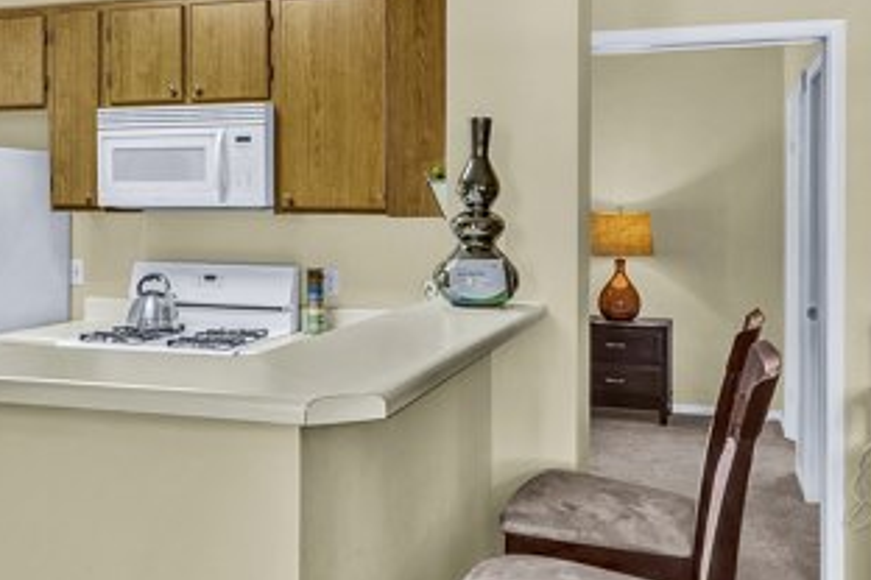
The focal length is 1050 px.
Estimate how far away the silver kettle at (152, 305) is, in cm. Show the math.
Edges: (152, 271), (152, 332)
Real span ~ 25.2 cm
Span in pixels = 332 - 271 = 61 px
Depth = focal length * real span / span in pixels = 1050 * 25.2 / 61 = 433.8 cm
